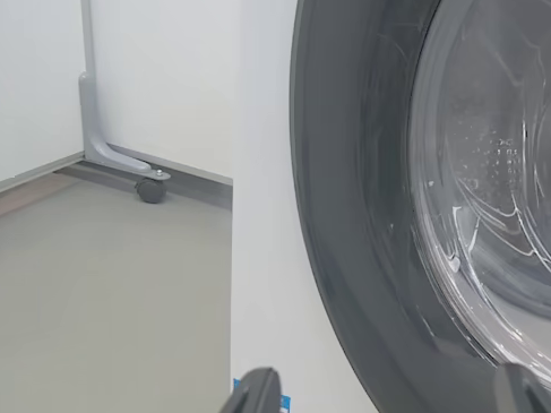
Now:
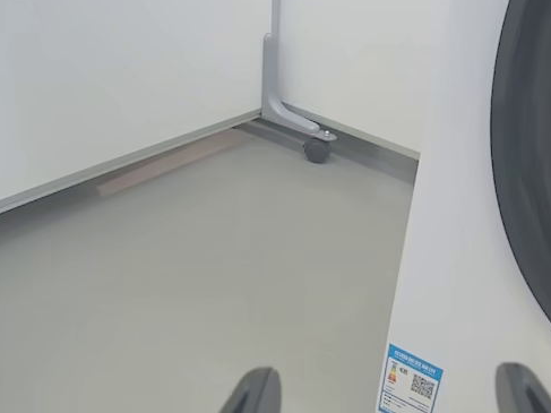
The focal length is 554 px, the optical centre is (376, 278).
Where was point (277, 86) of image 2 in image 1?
[100, 127]
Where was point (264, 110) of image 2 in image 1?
[87, 152]
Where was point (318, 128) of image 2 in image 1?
[149, 167]
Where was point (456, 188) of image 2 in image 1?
[279, 219]
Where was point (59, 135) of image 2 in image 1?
out of view
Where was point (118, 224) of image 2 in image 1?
out of view
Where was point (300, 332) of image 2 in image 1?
[145, 381]
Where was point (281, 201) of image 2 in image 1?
[116, 246]
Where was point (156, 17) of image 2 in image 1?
out of view
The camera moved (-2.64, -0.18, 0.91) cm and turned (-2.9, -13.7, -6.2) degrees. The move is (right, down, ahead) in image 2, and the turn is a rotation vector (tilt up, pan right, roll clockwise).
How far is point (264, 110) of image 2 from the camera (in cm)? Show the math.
Same point in image 1: (87, 152)
Lens distortion: small
With the camera's turn undone = (87, 152) rotated by (2.9, 13.7, 6.2) degrees = (252, 113)
Parallax in x = 252 - 264 = -12 px
Pixels from centre = 252 - 376 = -124 px
Depth = (focal length * move right - pixels from centre * move ahead) / parallax = (554 * (-2.64) - (-124) * 0.91) / (-12) = (-1462.56 - (-112.84)) / (-12) = -1349.72 / (-12) = 112.5 cm
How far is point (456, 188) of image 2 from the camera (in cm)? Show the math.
Same point in image 1: (279, 219)
Lens distortion: small
With the camera's turn undone = (279, 219) rotated by (2.9, 13.7, 6.2) degrees = (420, 188)
Parallax in x = 420 - 456 = -36 px
Pixels from centre = 420 - 376 = 44 px
Depth = (focal length * move right - pixels from centre * move ahead) / parallax = (554 * (-2.64) - 44 * 0.91) / (-36) = (-1462.56 - 40.04) / (-36) = -1502.6 / (-36) = 41.7 cm
